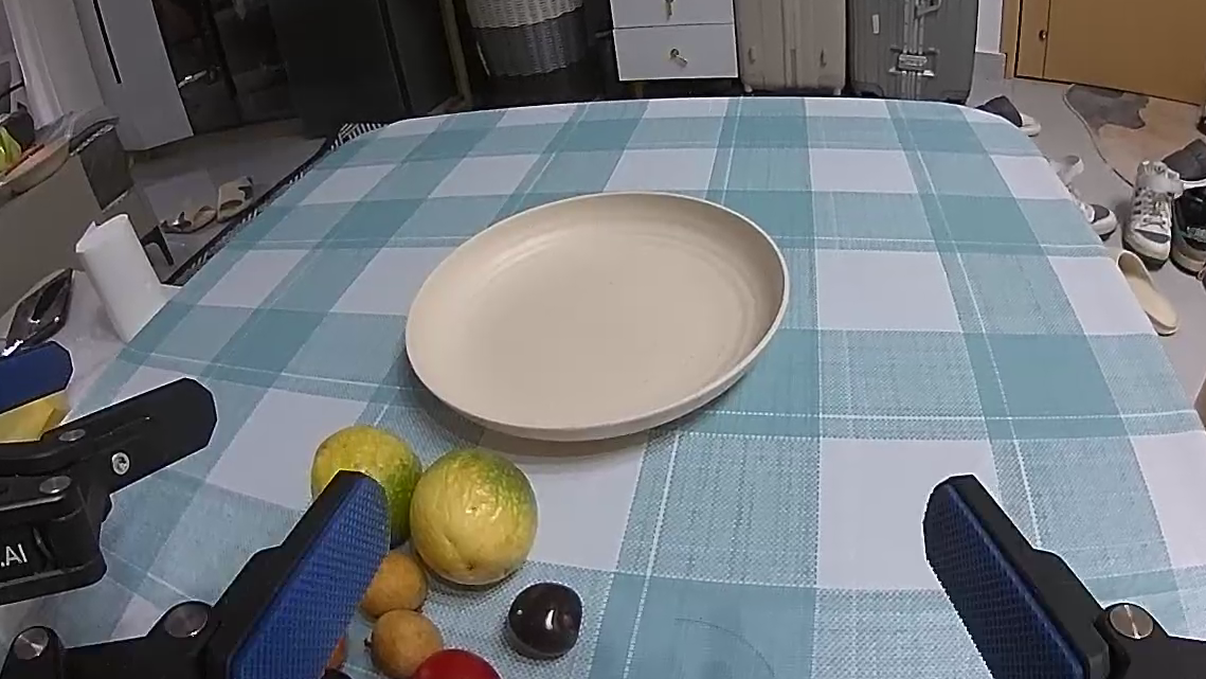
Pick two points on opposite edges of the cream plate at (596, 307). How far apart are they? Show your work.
True span ≈ 20.0 cm
Edge pixels: (413, 374), (786, 260)
Span in pixels = √((786 - 413)² + (374 - 260)²) = 390 px
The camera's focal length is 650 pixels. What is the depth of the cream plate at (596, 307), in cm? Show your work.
Depth = focal length × true span / span in pixels = 650 × 20.0 / 390 = 33.3 cm
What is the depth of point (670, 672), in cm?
19.8
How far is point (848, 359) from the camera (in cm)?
31.5
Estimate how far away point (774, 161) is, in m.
0.50
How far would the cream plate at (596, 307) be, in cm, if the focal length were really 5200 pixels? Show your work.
Depth = focal length × true span / span in pixels = 5200 × 20.0 / 390 = 266.7 cm
